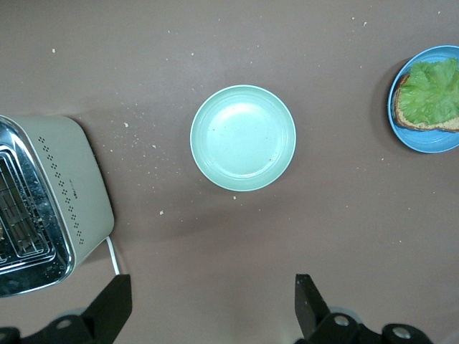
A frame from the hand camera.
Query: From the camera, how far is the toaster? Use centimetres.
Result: 37.5
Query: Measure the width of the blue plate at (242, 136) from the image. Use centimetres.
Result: 19.8
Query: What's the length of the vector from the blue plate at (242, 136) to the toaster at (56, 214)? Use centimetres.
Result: 33.2
